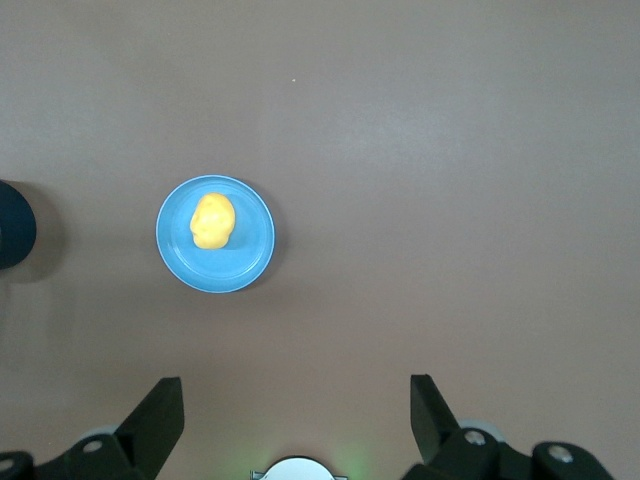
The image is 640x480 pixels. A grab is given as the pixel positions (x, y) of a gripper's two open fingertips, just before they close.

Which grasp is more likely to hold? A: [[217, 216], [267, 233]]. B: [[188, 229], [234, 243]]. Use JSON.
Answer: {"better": "B", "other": "finger_hits_object"}

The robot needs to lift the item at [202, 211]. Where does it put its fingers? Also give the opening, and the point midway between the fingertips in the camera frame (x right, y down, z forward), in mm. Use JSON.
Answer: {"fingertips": [[190, 212], [240, 230]], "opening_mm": 87, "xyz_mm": [-176, -33, 638]}

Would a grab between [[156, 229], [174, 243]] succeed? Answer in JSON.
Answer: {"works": false, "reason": "slips"}

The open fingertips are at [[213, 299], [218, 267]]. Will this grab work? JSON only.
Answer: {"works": true}

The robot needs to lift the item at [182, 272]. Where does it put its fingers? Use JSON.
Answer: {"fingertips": [[236, 269], [247, 290]]}

